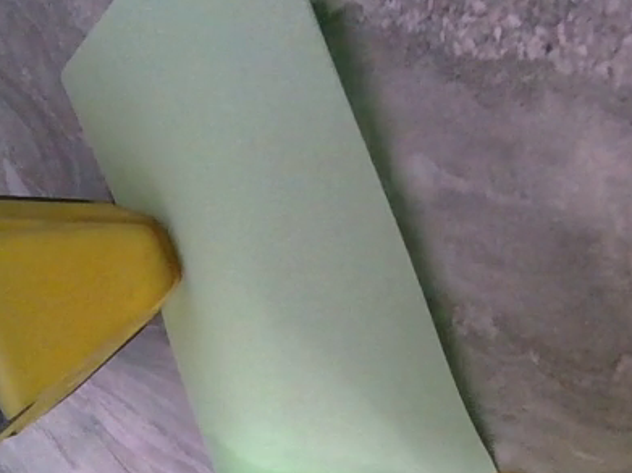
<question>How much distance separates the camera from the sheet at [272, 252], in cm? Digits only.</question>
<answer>11.4</answer>
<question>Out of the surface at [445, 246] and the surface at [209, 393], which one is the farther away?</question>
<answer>surface at [209, 393]</answer>
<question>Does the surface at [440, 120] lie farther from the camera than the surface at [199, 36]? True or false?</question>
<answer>False.</answer>
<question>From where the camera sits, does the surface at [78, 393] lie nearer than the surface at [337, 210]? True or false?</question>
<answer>False.</answer>
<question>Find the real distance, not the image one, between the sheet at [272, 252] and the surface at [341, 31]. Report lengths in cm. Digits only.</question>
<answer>4.4</answer>
